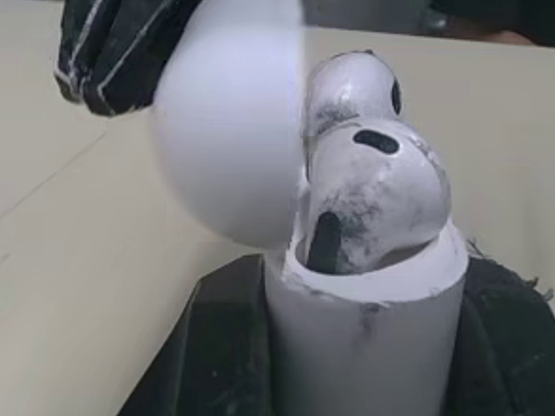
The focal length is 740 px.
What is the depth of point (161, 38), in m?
0.080
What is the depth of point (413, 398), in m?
0.074
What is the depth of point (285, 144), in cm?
7.0
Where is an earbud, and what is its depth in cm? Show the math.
Position in the image: (377, 182)
Edge pixels: (377, 120), (377, 267)
Size in pixels = 267 − 120 = 147 px
Actual size ≈ 1.4 cm
Distance from the camera = focal length × actual size / size in pixels = 740 × 1.4 / 147 = 7.0 cm
